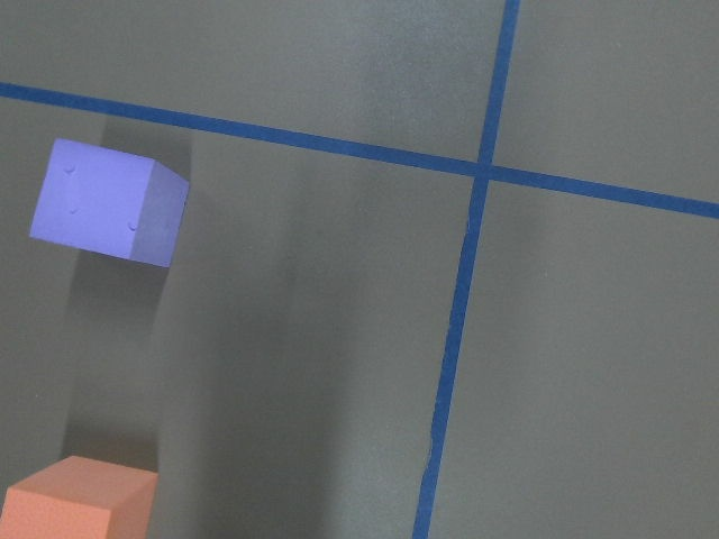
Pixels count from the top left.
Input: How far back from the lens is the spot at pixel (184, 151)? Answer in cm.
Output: 36.3 centimetres
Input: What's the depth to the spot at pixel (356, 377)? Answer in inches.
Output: 13.8 inches
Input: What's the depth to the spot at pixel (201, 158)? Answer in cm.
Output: 36.3 centimetres
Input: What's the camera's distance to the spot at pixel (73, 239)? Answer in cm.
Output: 29.8 centimetres
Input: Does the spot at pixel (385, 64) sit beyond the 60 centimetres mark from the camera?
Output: no
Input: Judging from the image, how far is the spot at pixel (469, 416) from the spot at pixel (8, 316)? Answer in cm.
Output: 32.3 centimetres
